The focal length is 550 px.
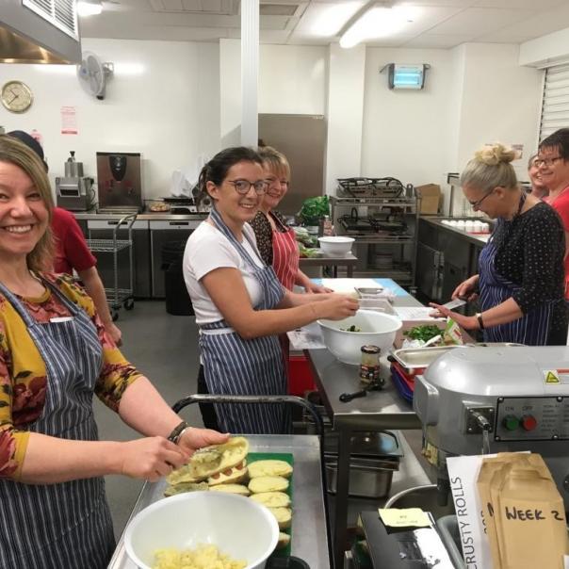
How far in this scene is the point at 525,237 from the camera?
205 centimetres

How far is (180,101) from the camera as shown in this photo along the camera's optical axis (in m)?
6.32

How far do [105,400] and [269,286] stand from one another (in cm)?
79

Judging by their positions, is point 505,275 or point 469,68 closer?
point 505,275

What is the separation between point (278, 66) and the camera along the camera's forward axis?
6.17m

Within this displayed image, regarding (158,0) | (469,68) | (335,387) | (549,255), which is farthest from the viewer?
(469,68)

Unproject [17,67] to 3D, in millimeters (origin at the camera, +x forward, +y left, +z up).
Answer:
(5941, 2875, 2337)

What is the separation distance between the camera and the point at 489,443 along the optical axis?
0.96 meters

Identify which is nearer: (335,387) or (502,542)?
(502,542)

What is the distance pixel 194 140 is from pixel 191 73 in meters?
0.74

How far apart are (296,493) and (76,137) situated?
19.3ft

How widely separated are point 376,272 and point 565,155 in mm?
3584

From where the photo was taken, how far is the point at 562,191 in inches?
108

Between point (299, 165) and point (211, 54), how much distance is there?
1585 mm

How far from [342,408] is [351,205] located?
14.6 feet

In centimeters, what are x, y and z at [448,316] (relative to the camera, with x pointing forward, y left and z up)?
(224, -67, -13)

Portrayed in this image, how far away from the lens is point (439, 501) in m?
1.07

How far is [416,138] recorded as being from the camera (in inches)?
251

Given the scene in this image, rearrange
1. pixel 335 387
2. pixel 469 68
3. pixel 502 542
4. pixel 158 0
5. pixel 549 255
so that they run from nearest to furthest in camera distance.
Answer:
pixel 502 542, pixel 335 387, pixel 549 255, pixel 158 0, pixel 469 68

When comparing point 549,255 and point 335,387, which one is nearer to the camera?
point 335,387

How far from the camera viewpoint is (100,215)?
5.74 m

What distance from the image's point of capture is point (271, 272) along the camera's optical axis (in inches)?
78.8

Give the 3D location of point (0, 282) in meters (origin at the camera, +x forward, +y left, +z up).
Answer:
(1.12, 0.57, 0.00)
